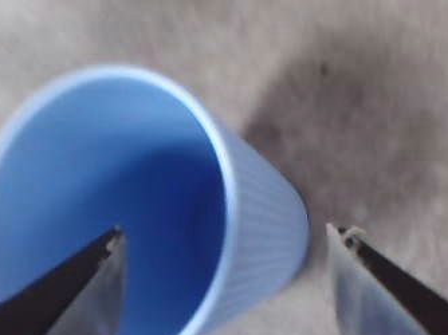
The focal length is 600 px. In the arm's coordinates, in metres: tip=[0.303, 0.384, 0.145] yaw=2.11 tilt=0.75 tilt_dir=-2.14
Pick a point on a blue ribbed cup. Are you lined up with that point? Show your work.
Blue ribbed cup: pixel (112, 148)
Going straight down, the gripper lands at: (361, 286)
Gap right in the image ~ -0.064 m
Gap up in the image ~ 0.043 m
Image right, in the arm's axes = (cos(yaw), sin(yaw)) = (cos(2.11), sin(2.11)) = (-0.513, 0.858)
Image up, in the arm's axes = (-sin(yaw), cos(yaw)) = (-0.858, -0.513)
Move = gap right * image right + gap up * image up = -0.064 * (-0.513, 0.858) + 0.043 * (-0.858, -0.513) = (-0.004, -0.077) m
Goal = tip + move = (0.303, 0.384) + (-0.004, -0.077) = (0.299, 0.307) m
Distance to move = sqrt((-0.004)**2 + (-0.077)**2) = 0.077 m
Lined up (within 0.02 m)? 0.077 >= 0.02, so no
